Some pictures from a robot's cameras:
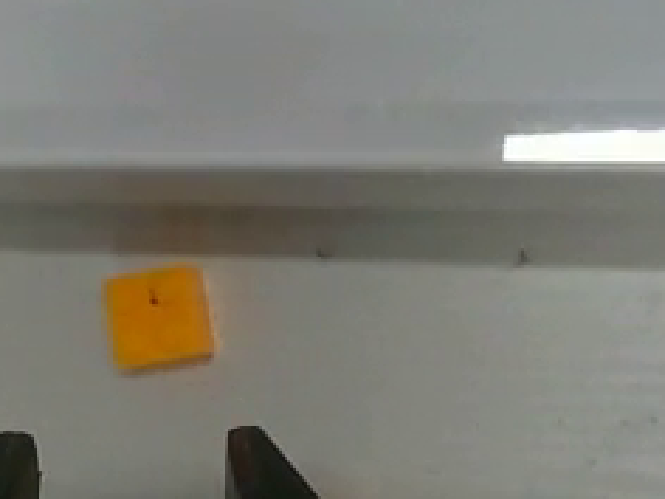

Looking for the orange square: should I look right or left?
left
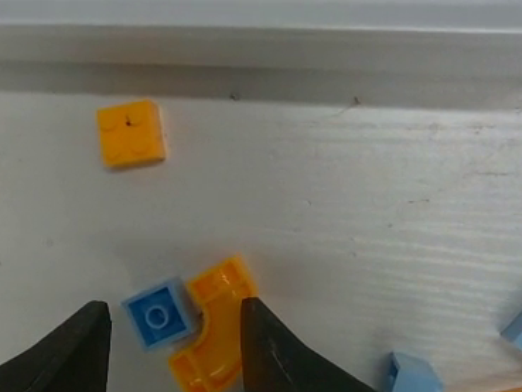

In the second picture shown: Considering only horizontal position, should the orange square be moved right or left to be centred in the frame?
right
